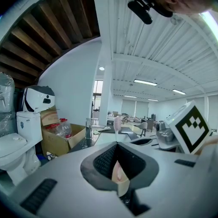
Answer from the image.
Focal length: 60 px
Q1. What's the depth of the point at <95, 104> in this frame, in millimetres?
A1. 5200 mm

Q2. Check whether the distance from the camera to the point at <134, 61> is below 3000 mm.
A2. yes

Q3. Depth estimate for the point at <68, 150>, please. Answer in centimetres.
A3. 58.8 cm

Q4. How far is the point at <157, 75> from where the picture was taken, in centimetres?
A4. 231.3 cm

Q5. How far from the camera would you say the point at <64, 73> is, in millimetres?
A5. 1197 mm

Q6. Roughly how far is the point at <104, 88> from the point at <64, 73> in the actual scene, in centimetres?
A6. 120.3 cm

